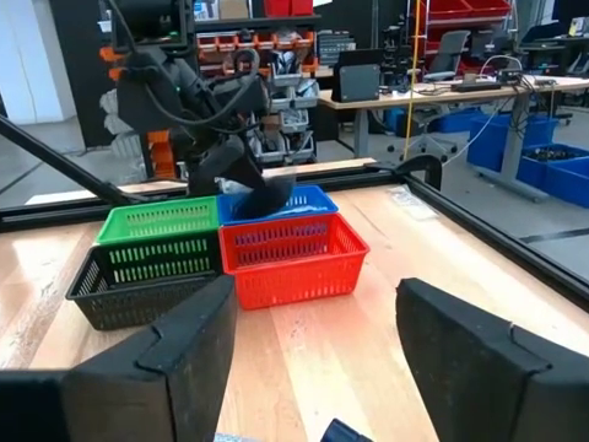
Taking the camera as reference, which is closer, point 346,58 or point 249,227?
point 249,227

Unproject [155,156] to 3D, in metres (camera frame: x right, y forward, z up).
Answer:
(-0.923, 2.591, 0.426)

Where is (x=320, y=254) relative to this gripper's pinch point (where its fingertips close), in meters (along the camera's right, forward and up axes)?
(0.028, 0.402, -0.024)

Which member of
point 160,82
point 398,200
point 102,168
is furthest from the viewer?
point 102,168

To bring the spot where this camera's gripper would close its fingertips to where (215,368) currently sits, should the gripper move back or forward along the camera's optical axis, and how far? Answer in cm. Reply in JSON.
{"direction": "back", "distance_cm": 2.8}

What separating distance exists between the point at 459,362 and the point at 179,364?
2.01 inches

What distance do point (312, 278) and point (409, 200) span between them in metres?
0.331

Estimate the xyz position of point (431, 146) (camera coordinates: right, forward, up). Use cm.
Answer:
(122.3, 362.5, 66.5)

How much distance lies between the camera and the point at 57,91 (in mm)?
4235

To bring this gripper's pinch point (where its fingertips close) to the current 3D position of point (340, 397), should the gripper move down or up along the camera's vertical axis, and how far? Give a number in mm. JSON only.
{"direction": "down", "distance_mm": 119}

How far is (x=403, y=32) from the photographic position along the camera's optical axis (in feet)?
12.122

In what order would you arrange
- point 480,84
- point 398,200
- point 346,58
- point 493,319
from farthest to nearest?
point 480,84, point 346,58, point 398,200, point 493,319

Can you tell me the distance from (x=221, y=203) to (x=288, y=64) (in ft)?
5.847

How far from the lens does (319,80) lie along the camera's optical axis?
2.483 metres

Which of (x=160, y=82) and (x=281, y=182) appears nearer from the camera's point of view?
(x=160, y=82)

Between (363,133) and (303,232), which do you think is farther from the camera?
(363,133)

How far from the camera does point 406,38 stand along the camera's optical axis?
3726 millimetres

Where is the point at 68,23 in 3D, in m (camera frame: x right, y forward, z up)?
(-2.002, 3.412, 1.741)

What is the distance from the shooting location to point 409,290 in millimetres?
97

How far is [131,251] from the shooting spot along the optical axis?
0.459 metres

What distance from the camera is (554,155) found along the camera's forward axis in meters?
2.939

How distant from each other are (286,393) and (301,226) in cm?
22.1

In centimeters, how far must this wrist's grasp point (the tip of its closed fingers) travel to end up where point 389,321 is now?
30.9

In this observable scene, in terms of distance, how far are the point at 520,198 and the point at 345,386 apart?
112.28 inches

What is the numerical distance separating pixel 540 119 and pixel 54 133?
4.478m

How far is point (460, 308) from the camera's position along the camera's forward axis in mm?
84

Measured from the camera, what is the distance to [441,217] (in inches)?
23.96
